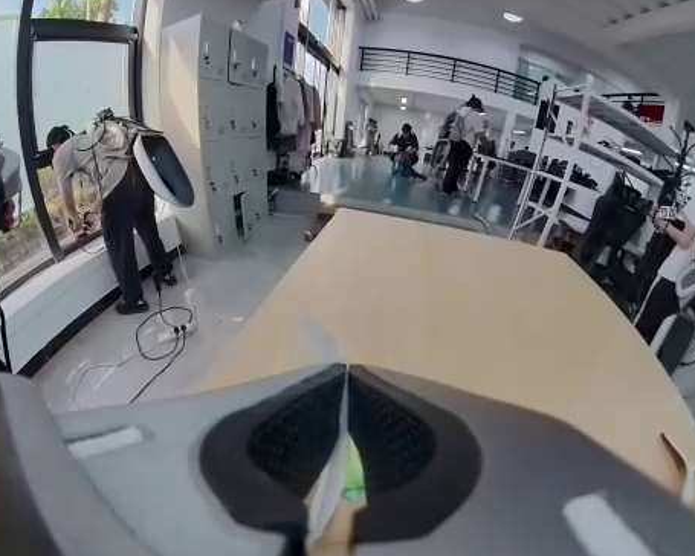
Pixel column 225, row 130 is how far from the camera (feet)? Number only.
4.6
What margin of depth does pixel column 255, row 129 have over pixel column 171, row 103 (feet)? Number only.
2.1
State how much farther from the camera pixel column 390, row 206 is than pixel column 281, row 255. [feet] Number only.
1.9
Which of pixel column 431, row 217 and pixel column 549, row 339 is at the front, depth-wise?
pixel column 549, row 339
